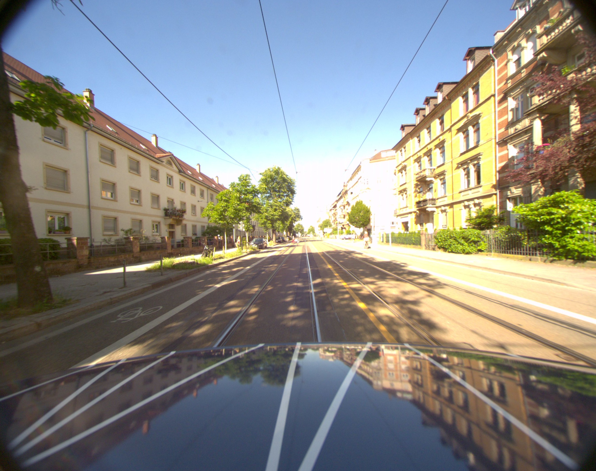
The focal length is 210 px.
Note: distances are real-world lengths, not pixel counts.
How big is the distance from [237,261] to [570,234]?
16018 mm

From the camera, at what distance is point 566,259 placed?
7.82m

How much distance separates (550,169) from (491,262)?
4174 mm

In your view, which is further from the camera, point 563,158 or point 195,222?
point 195,222

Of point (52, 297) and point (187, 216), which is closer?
point (52, 297)

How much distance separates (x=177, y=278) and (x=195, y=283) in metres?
1.02

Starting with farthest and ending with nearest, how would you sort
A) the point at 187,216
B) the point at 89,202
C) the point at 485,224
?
1. the point at 187,216
2. the point at 89,202
3. the point at 485,224

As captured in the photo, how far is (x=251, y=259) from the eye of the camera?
15876mm

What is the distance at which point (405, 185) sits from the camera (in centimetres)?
3206

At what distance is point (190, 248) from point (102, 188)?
326 inches

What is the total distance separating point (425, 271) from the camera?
8.60m

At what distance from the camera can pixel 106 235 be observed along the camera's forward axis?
17404mm

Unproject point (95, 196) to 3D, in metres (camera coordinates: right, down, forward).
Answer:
(-15.94, -3.22, 16.36)

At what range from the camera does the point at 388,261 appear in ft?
38.3

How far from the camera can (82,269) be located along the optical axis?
31.6 feet

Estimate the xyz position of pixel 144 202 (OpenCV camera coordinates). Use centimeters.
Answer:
(-1582, -361, 2136)

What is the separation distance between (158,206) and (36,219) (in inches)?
437

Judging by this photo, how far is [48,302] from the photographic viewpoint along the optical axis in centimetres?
490

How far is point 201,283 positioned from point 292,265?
4.80 metres

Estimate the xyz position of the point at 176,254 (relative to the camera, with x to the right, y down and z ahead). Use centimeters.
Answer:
(-972, 133, 1659)

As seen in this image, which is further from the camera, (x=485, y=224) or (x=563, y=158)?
(x=485, y=224)

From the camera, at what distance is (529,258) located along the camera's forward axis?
907 cm

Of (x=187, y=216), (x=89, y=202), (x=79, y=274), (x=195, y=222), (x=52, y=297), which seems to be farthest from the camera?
(x=195, y=222)
